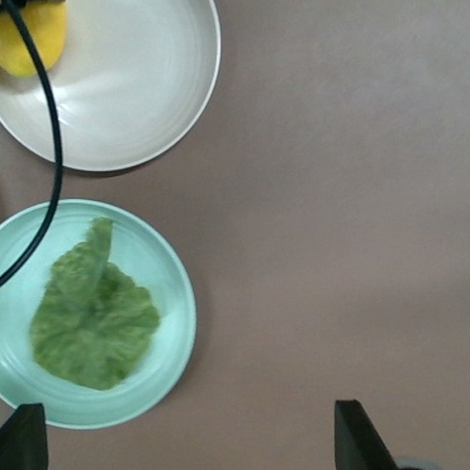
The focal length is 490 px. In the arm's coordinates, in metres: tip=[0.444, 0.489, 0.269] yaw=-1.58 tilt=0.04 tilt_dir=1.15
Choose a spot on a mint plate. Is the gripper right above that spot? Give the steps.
Mint plate: pixel (171, 278)
Going straight down, the gripper lands at: (220, 267)
Error right in the picture ~ -0.040 m
Error up in the picture ~ -0.005 m
Picture right, in the arm's axes = (cos(yaw), sin(yaw)) = (cos(-1.58), sin(-1.58)) = (-0.009, -1.000)
Picture up, in the arm's axes = (-sin(yaw), cos(yaw)) = (1.000, -0.009)
Move = error right * picture right + error up * picture up = -0.040 * (-0.009, -1.000) + (-0.005) * (1.000, -0.009) = (-0.005, 0.040) m
New position = tip + move = (0.444, 0.489) + (-0.005, 0.040) = (0.439, 0.529) m
Distance to move = sqrt((-0.005)**2 + 0.040**2) = 0.040 m
Lined up (within 0.02 m)? 0.040 >= 0.02, so no
